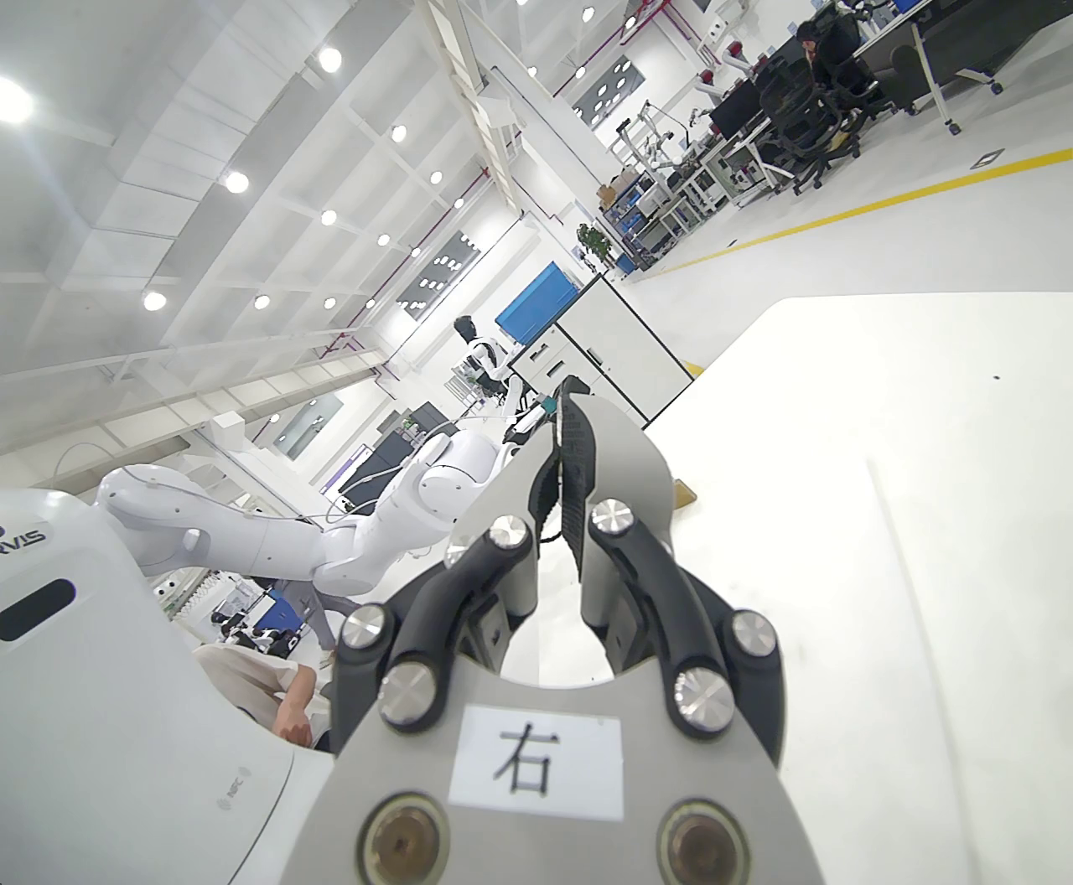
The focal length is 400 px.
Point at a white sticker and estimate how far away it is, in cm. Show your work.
Position in the image: (515, 760)
Edges: (456, 755), (622, 770)
Span in the image = sqrt((622 - 456)^2 + (770 - 755)^2) = 167 px
True span ≈ 2.2 cm
Depth = focal length * true span / span in the image = 400 * 2.2 / 167 = 5.3 cm
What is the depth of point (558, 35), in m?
4.610
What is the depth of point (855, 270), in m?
1.943
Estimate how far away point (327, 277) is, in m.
5.005
